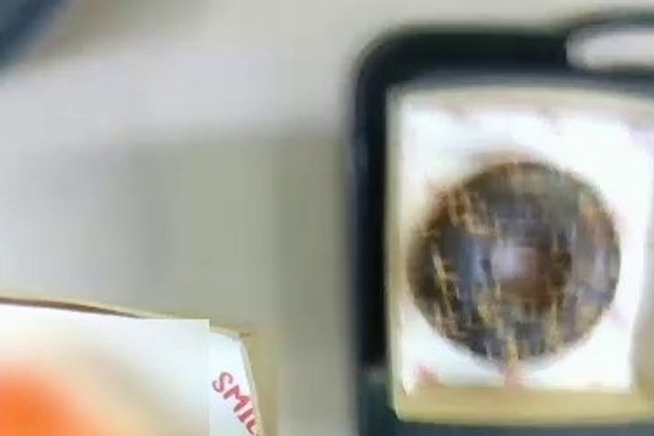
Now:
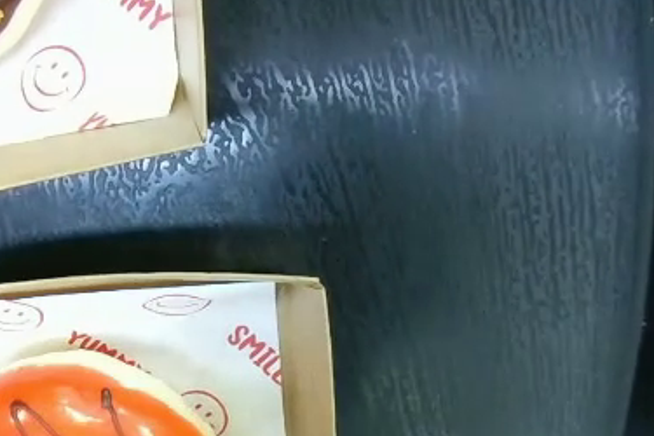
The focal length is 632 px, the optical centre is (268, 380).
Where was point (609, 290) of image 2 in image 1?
out of view
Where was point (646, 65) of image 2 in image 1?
out of view
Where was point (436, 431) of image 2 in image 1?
out of view
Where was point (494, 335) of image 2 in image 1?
out of view
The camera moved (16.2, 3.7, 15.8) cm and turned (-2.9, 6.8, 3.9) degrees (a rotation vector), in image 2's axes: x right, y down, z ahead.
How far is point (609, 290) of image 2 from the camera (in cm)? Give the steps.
Match in image 1: out of view, so can't triangulate
Depth by eye ≈ 17.3 cm
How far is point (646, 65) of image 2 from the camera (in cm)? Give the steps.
Match in image 1: out of view, so can't triangulate
Depth by eye ≈ 14.0 cm
